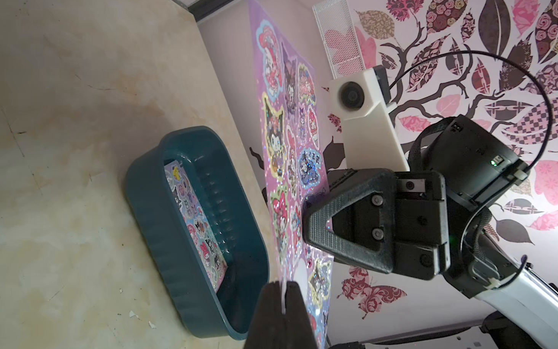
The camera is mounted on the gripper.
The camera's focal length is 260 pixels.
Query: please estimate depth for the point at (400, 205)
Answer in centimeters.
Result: Roughly 18.4 centimeters.
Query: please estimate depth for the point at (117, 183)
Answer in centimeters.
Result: Roughly 28.0 centimeters.
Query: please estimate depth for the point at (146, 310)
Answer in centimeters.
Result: Roughly 27.2 centimeters.
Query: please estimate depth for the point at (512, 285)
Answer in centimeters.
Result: Roughly 26.1 centimeters.
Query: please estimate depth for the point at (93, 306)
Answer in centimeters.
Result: Roughly 22.5 centimeters.
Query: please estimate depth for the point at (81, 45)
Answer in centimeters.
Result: Roughly 28.2 centimeters.
